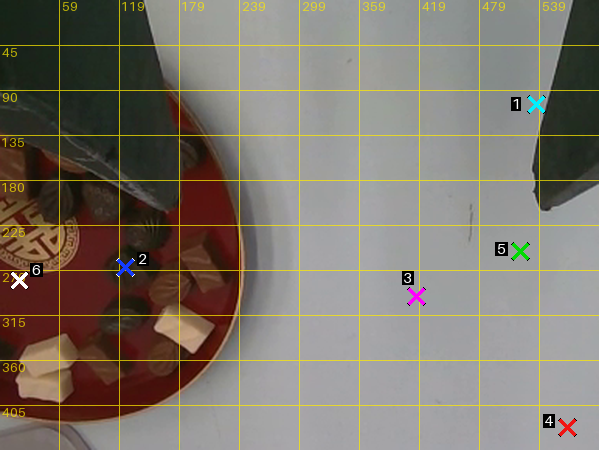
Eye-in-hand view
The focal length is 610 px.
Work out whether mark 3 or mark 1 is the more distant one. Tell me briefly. The farther one is mark 3.
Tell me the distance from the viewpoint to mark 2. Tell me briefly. Around 403 millimetres.
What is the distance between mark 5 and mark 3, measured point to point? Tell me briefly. That's roughly 75 millimetres.
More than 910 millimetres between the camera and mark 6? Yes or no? No.
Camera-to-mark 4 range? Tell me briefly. Looks like 435 millimetres.
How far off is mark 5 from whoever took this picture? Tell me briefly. 381 millimetres.
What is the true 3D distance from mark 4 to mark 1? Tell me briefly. Close to 250 millimetres.
